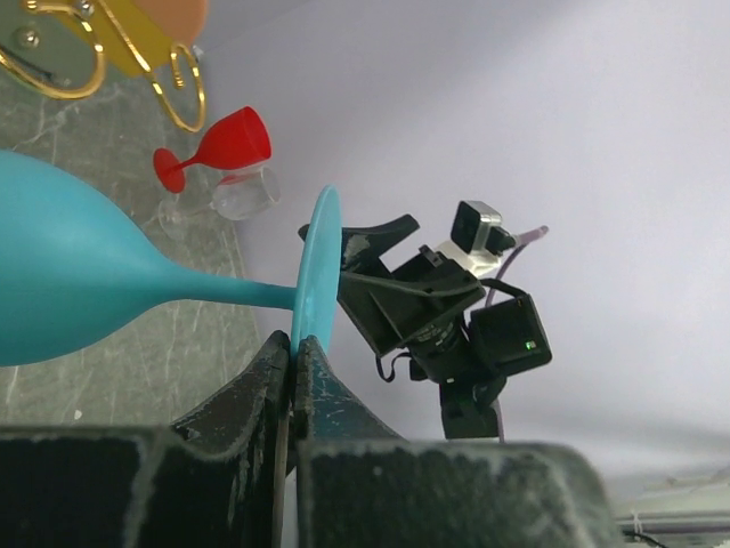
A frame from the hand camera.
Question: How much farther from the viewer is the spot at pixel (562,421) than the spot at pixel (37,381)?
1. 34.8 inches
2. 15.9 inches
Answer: 2. 15.9 inches

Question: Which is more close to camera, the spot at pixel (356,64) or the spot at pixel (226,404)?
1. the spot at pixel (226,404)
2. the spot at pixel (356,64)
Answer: 1. the spot at pixel (226,404)

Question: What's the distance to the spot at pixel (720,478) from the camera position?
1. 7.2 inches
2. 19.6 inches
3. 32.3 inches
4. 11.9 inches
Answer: 3. 32.3 inches

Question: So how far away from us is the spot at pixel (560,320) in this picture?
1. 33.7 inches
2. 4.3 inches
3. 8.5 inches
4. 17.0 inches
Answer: 1. 33.7 inches

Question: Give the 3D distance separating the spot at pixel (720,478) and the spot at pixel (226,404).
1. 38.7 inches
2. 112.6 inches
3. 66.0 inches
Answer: 1. 38.7 inches

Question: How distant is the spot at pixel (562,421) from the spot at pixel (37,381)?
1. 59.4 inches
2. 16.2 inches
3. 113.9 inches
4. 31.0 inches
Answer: 4. 31.0 inches

